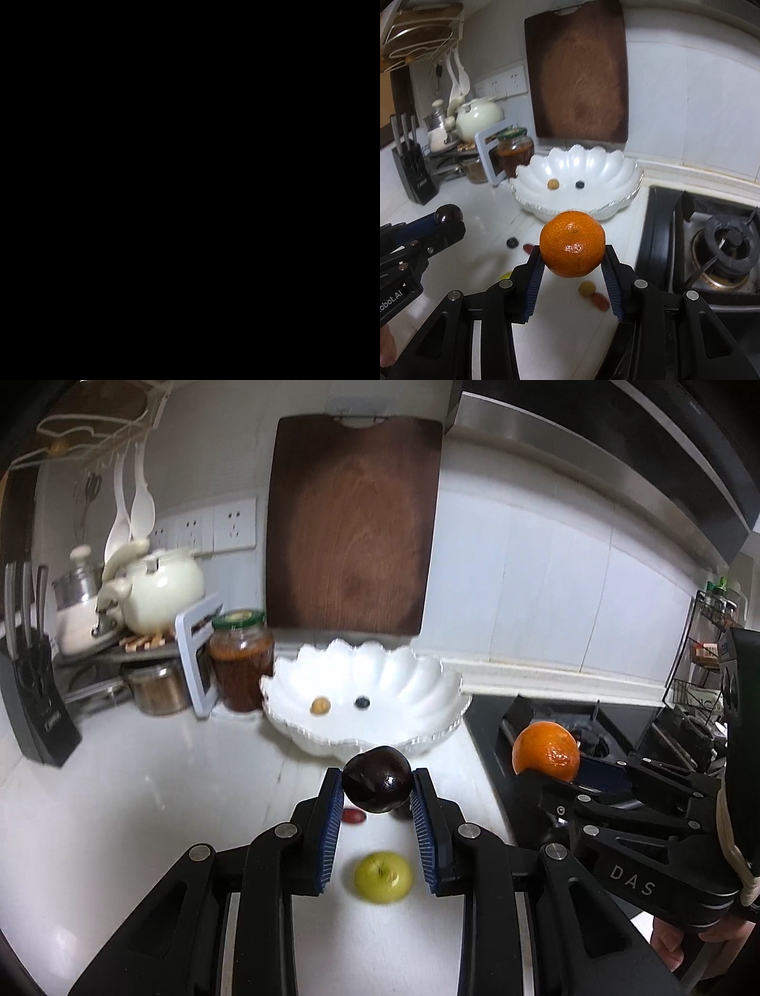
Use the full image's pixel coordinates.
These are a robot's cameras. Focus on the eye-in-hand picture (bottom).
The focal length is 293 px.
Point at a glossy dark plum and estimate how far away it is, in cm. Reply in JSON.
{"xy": [377, 779], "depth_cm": 11.1}
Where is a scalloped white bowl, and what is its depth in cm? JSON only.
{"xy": [427, 674], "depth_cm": 47.9}
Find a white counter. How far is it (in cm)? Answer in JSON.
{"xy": [142, 797], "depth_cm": 25.9}
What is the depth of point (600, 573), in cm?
43.9
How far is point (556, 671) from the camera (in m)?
0.555
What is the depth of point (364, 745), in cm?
28.2
